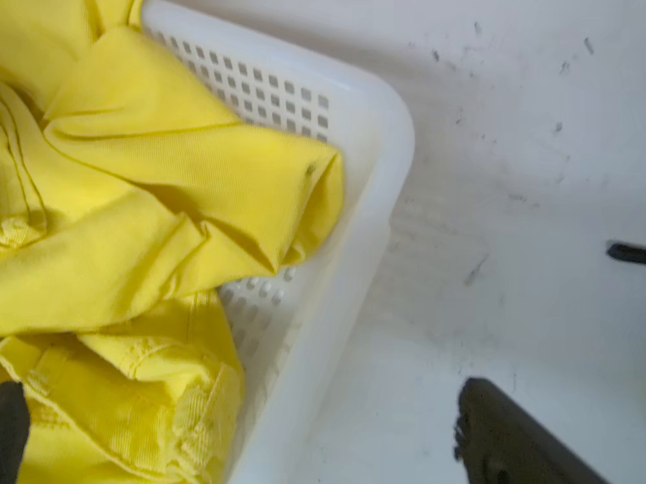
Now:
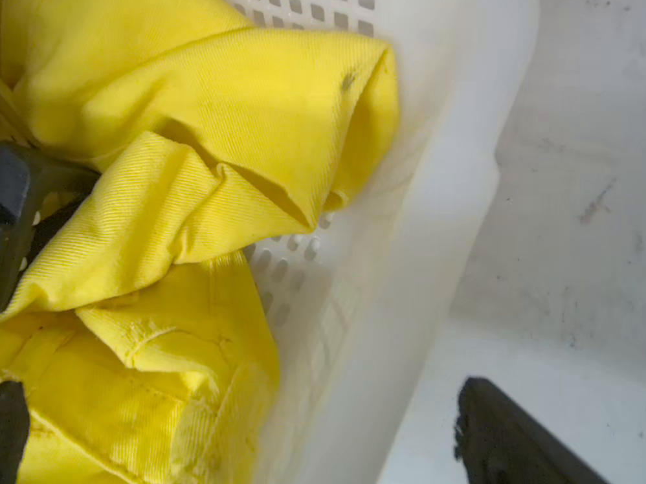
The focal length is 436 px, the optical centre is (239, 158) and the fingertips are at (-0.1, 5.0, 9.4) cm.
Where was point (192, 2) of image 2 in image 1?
[207, 109]
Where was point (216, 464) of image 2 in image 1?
[211, 425]
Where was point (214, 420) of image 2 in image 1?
[207, 399]
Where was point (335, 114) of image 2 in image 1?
[299, 191]
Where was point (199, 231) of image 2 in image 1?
[185, 274]
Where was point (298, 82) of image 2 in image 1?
[274, 166]
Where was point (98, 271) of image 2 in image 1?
[97, 303]
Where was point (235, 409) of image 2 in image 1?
[221, 394]
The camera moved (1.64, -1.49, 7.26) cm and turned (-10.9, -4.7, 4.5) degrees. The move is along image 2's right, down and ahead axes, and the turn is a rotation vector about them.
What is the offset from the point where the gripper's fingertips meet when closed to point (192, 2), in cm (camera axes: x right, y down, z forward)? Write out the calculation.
Same point in image 1: (207, 109)
Lens distortion: small
Corrected for the turn = (207, 109) rotated by (10.9, 4.7, -4.5) degrees = (235, 24)
Parallax in x = 235 − 192 = 43 px
Pixels from centre = 235 − 239 = -4 px
Depth = (focal length × move right − pixels from centre × move ahead) / parallax = (436 × 1.64 − (-4) × 7.26) / 43 = (715.04 − (-29.04)) / 43 = 744.08 / 43 = 17.3 cm
Right of the camera ≈ -1.9 cm
Down from the camera ≈ -5.8 cm
Offset = (right, down, depth) − fingertips = (-1.9, -5.8, 17.3) − (-0.1, 5.0, 9.4) = (-1.8, -10.8, 7.9) cm
Would the fingertips close on that exact spot? no
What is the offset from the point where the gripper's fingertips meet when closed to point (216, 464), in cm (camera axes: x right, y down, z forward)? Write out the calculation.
Same point in image 1: (211, 425)
Lens distortion: small
Corrected for the turn = (211, 425) rotated by (10.9, 4.7, -4.5) degrees = (264, 322)
Parallax in y = 322 − 464 = -142 px
Pixels from centre = 322 − 158 = 164 px
Depth = (focal length × move down − pixels from centre × move ahead) / parallax = (436 × (-1.49) − 164 × 7.26) / (-142) = (-649.64 − 1190.64) / (-142) = -1840.28 / (-142) = 13.0 cm
Right of the camera ≈ -0.7 cm
Down from the camera ≈ 8.6 cm
Offset = (right, down, depth) − fingertips = (-0.7, 8.6, 13.0) − (-0.1, 5.0, 9.4) = (-0.6, 3.6, 3.6) cm
Would the fingertips close on that exact spot? no
